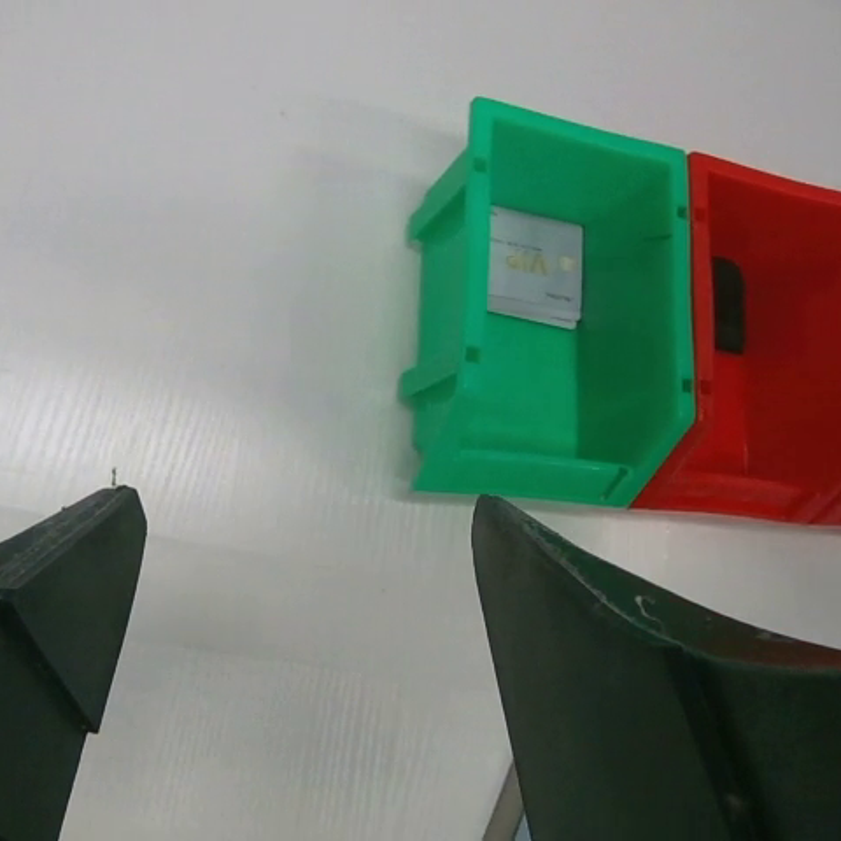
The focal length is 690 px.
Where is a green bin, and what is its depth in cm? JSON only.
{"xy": [531, 410], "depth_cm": 38.2}
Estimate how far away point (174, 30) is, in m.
0.366
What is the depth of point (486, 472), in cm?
32.5
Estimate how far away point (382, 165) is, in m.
0.386
